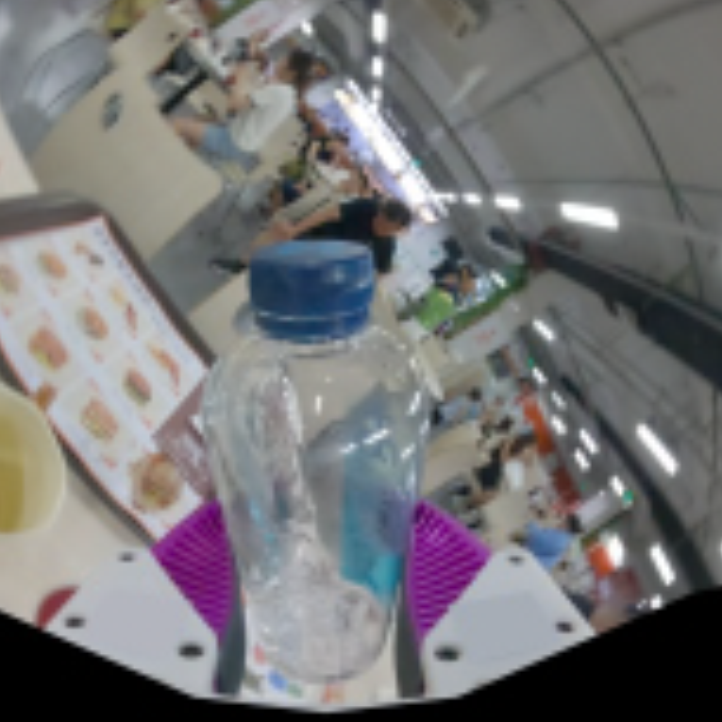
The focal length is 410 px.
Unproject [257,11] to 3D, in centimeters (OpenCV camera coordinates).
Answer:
(-154.2, -559.3, 464.2)

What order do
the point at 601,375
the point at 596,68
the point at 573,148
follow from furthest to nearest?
the point at 601,375, the point at 573,148, the point at 596,68

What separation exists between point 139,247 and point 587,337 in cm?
685.6

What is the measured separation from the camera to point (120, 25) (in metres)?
1.496

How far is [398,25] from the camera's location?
462.0 centimetres

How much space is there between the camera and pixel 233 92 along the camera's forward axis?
6.769 ft

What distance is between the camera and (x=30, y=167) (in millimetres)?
532

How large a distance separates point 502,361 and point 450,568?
24.930ft

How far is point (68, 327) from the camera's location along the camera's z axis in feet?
1.117

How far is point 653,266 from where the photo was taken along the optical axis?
11.789 feet

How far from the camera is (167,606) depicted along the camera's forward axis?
0.228 ft

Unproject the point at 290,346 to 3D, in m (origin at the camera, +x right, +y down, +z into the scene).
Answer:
(-0.015, -0.003, 0.089)

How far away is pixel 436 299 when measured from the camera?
98.23 inches

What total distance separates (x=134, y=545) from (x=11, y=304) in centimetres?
25.3

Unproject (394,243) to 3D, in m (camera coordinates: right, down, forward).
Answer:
(0.220, -0.755, 2.578)

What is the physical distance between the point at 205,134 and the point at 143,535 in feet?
8.088

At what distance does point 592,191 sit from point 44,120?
5157 millimetres

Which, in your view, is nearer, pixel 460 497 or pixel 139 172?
pixel 139 172

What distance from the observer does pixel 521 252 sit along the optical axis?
22.447 feet

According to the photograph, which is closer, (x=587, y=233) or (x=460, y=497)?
(x=460, y=497)

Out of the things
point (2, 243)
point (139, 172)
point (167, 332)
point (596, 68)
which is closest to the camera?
point (2, 243)

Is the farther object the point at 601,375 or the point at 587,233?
the point at 601,375

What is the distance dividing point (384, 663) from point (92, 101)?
108.0 cm
